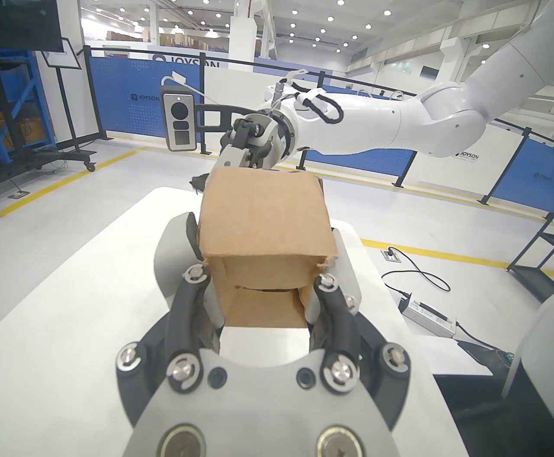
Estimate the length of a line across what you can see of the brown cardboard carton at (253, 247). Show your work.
Real size ≈ 6.4 cm
Edge pixels: (199, 246), (336, 249)
Size in pixels = √((336 - 199)² + (249 - 246)²) = 137 px
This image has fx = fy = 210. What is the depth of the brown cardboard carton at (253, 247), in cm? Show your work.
Depth = focal length · real size / size in pixels = 210 · 6.4 / 137 = 9.8 cm
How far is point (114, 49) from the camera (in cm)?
243.6
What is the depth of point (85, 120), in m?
2.607
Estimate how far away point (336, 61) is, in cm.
513.9
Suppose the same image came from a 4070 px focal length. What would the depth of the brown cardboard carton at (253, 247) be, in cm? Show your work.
Depth = focal length · real size / size in pixels = 4070 · 6.4 / 137 = 190.1 cm
